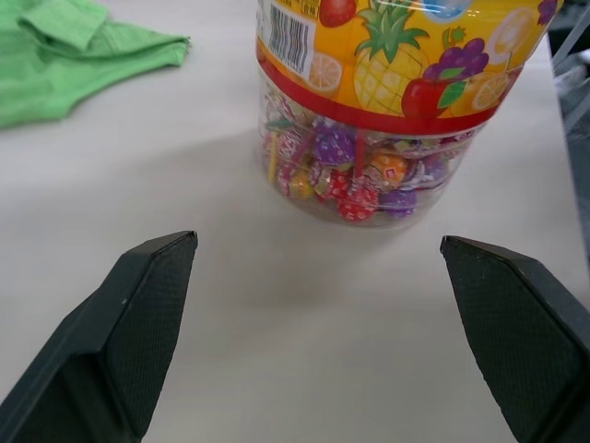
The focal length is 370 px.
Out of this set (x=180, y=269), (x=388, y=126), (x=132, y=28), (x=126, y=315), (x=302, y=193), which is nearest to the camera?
(x=126, y=315)

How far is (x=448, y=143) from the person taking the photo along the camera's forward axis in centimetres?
15.6

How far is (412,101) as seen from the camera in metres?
0.135

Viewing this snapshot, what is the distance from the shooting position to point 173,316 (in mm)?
83

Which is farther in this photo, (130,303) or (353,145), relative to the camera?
(353,145)

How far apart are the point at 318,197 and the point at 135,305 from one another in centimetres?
14.4

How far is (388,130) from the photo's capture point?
147mm

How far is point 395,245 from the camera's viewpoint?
20.5cm

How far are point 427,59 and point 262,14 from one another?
7.5 centimetres

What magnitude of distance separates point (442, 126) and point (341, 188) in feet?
0.191

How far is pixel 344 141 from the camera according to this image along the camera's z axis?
163 mm

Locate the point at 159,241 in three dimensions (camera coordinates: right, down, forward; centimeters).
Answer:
(-3.2, 0.5, 8.8)

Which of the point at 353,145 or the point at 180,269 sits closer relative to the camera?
the point at 180,269

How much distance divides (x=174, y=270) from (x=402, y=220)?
150mm

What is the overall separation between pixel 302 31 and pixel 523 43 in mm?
79

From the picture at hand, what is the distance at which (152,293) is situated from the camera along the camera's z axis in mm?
71

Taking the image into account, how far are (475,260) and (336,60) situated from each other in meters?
0.089

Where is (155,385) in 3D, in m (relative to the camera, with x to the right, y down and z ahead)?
(-0.028, 0.033, 0.073)

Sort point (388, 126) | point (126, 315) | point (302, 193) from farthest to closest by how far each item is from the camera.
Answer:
1. point (302, 193)
2. point (388, 126)
3. point (126, 315)

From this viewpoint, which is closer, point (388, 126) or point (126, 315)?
point (126, 315)

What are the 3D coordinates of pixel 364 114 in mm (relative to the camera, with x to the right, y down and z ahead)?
(28, -43, 145)

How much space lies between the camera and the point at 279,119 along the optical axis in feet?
0.584

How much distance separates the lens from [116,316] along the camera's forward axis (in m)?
0.060
